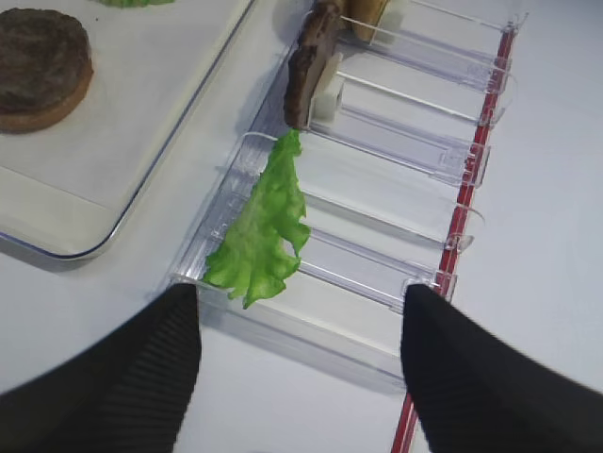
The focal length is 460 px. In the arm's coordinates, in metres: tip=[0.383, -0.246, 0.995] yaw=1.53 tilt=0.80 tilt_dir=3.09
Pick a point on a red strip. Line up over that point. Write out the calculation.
Red strip: at (405, 433)
Spot straight below the gripper: (298, 373)
Gap right in the image: about 0.067 m
Gap up in the image: about -0.034 m
Image right, in the arm's axes = (cos(yaw), sin(yaw)) = (cos(1.53), sin(1.53)) = (0.041, 0.999)
Image up, in the arm's axes = (-sin(yaw), cos(yaw)) = (-0.999, 0.041)
Move = gap right * image right + gap up * image up = 0.067 * (0.041, 0.999) + (-0.034) * (-0.999, 0.041) = (0.037, 0.066) m
Target = tip + move = (0.383, -0.246) + (0.037, 0.066) = (0.420, -0.180) m
Length of the move = sqrt(0.037^2 + 0.066^2) = 0.076 m
Lined up before moving (within 0.02 m)? 0.076 >= 0.02, so no
